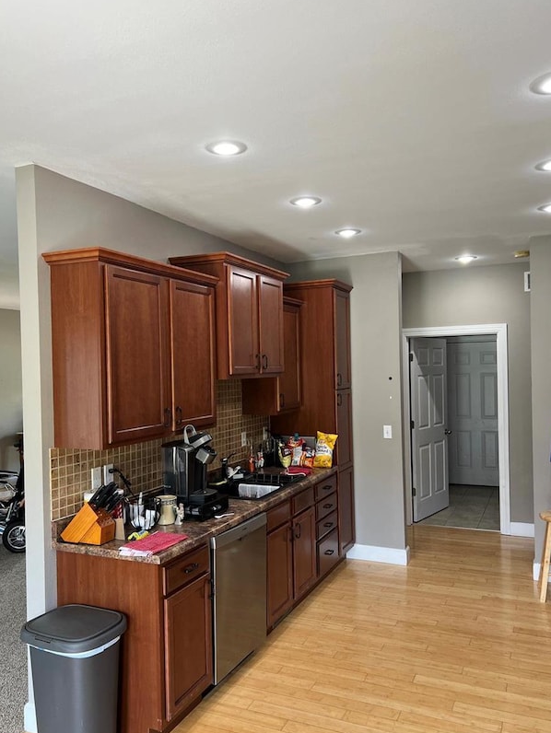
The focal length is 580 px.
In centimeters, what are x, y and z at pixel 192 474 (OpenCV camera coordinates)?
(-48, 62, 331)

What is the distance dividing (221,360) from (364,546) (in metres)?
2.47

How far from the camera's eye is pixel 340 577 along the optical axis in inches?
184

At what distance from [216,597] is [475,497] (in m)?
5.32

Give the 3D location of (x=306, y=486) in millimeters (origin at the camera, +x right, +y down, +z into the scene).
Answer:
(220, 859, 4118)

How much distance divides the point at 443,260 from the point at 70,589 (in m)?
4.23

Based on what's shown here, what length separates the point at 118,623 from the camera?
8.07 feet

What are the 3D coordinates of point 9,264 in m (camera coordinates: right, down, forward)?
(-2.38, -0.91, 5.21)

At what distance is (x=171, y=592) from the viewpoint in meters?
2.61

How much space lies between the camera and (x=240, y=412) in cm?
452

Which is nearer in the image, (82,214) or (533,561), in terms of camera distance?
(82,214)

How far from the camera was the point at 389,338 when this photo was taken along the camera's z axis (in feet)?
16.3

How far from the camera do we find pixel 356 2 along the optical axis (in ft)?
5.08

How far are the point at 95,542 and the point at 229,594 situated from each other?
33.1 inches

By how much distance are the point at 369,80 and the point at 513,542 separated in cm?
479

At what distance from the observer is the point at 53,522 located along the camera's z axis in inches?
107

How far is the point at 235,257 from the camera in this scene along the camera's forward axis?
3.70 metres

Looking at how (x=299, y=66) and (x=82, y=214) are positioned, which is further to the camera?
(x=82, y=214)

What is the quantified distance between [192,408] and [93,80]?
183cm

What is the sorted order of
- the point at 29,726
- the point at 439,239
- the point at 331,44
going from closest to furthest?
the point at 331,44 → the point at 29,726 → the point at 439,239

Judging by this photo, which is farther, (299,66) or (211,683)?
(211,683)

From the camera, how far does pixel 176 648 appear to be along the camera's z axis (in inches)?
103

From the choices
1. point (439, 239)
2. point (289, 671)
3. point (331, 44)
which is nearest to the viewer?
point (331, 44)
